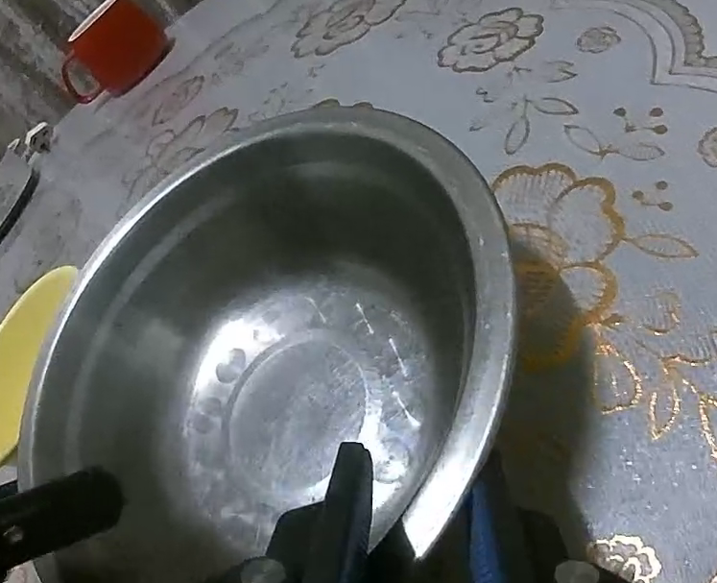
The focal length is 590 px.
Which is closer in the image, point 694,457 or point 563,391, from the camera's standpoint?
point 694,457

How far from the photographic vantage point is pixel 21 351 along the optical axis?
300mm

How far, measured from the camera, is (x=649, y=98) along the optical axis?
19.7 centimetres

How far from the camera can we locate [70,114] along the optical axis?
677 mm

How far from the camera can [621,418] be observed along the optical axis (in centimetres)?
14.0

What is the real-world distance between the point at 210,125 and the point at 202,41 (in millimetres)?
197

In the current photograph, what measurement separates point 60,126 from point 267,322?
0.63m

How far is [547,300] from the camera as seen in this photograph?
0.17 m

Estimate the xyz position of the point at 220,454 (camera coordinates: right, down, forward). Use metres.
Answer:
(-0.047, 0.054, 0.188)

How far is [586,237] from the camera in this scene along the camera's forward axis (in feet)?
0.58

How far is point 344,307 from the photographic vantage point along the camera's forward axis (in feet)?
0.62

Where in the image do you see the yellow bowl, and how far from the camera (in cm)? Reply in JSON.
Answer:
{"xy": [13, 374], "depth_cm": 29.7}

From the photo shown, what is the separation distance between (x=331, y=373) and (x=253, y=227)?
0.06m

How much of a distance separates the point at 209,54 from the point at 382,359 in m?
0.42

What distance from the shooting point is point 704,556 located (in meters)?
0.11

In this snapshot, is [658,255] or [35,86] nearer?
[658,255]

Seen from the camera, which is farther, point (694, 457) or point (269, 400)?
point (269, 400)

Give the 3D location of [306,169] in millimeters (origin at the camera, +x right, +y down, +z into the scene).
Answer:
(-17, -39, 186)

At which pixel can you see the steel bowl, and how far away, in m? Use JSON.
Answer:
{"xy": [277, 345], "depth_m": 0.197}
